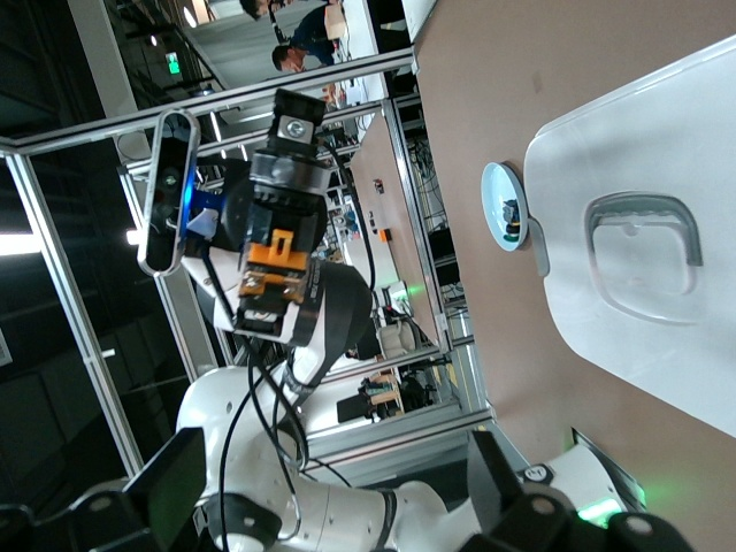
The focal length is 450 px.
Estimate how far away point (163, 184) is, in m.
0.292
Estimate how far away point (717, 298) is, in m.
0.268
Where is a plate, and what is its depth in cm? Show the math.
Location: (501, 190)
Edges: (494, 163), (515, 248)
Span in the image = √((515 − 494)² + (248 − 163)²) = 88 px
True span ≈ 17.6 cm
Depth = focal length × true span / span in the image = 450 × 17.6 / 88 = 90.0 cm
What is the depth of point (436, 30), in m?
1.070
